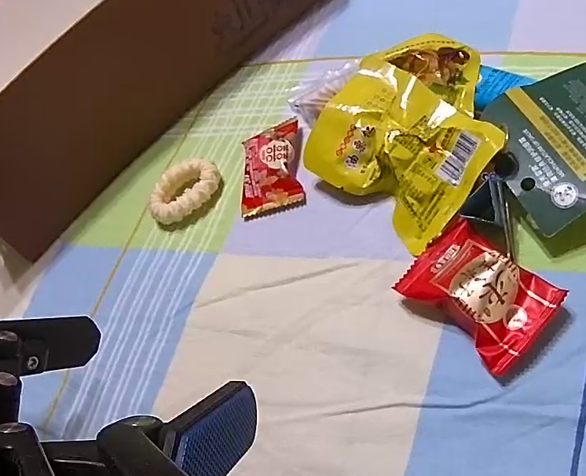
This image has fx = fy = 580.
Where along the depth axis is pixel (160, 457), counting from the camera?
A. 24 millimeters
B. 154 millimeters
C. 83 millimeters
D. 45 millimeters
C. 83 millimeters
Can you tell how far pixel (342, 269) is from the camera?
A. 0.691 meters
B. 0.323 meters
B. 0.323 meters
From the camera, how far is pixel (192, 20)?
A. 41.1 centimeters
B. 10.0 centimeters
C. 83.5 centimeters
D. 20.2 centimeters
A. 41.1 centimeters
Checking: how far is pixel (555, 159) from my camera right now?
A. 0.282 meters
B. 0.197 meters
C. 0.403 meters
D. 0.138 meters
A. 0.282 meters
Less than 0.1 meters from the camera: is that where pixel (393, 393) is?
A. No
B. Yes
A. No
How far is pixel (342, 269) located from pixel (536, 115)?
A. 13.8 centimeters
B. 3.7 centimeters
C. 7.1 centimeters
A. 13.8 centimeters
